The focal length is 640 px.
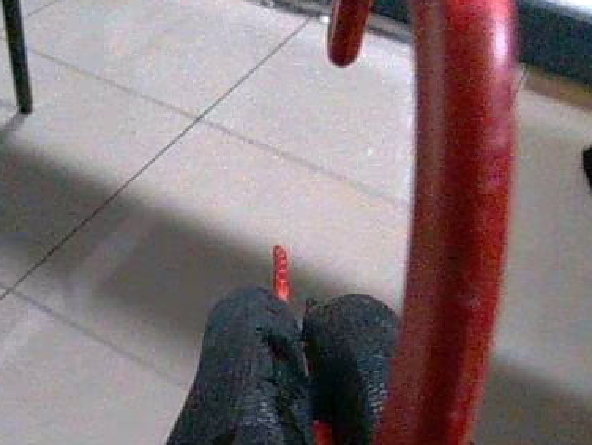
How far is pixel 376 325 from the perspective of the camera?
3.07 inches

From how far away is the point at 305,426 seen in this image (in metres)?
0.064

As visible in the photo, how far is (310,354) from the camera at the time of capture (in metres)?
0.080

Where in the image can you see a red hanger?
(439, 218)

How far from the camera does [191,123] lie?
1.357 m

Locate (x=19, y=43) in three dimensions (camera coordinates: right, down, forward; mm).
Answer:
(-518, -334, 1196)

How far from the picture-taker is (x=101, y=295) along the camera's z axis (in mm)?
1018

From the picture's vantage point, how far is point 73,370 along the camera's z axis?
0.921 m

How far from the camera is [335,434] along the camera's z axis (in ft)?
0.218

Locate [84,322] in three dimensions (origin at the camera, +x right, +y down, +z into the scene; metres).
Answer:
(-0.333, 0.158, 0.979)

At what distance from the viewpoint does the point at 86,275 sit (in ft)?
3.418
